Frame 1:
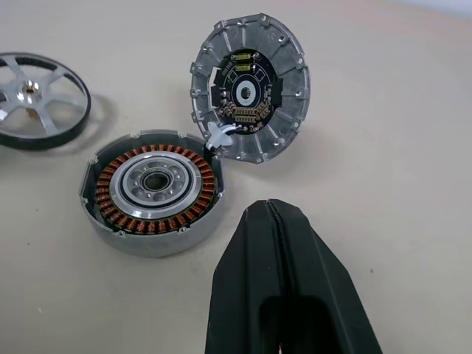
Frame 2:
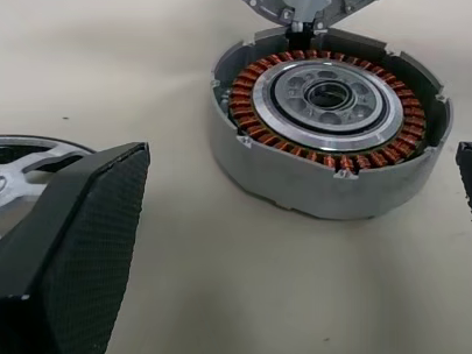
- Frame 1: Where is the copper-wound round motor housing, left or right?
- left
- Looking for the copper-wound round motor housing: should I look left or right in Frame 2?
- right
